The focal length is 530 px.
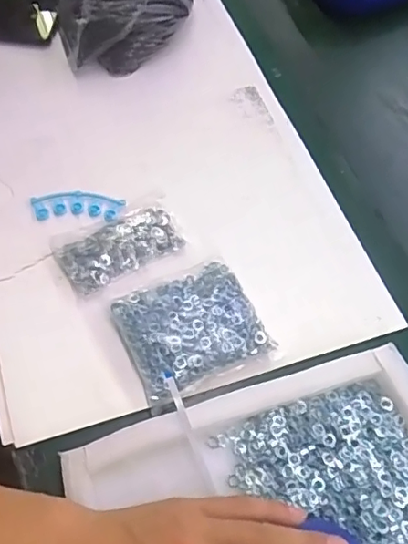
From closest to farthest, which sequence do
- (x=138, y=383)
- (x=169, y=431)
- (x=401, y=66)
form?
(x=169, y=431)
(x=138, y=383)
(x=401, y=66)

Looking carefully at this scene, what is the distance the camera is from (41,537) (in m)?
0.34

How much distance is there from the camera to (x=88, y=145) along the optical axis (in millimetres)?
632

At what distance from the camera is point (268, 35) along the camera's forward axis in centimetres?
66.2

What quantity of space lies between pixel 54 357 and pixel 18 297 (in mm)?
75

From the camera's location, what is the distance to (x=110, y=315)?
0.49 metres

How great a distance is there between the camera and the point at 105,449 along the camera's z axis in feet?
1.35

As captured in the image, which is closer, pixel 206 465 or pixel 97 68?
pixel 206 465

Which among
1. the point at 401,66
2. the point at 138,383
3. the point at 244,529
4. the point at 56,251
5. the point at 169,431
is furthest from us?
the point at 401,66

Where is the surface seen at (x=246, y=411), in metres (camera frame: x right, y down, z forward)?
(0.033, 0.112, 0.435)

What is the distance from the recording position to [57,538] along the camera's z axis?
0.34 m

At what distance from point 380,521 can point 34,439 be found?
0.28m

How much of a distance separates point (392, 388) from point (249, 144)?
0.969 ft

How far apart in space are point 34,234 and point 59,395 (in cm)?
16.8

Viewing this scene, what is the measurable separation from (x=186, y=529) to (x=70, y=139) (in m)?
0.46

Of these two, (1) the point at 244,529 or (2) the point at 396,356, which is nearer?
(1) the point at 244,529

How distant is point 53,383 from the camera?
1.560 ft

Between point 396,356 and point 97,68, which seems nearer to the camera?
point 396,356

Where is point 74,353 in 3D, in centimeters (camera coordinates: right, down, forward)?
(-12.2, 7.6, 48.8)

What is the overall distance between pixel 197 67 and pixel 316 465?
1.504 ft

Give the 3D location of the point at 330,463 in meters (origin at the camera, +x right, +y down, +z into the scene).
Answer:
(0.096, 0.148, 0.426)

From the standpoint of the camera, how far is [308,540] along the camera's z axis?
351 millimetres

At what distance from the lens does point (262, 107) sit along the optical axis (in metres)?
0.63
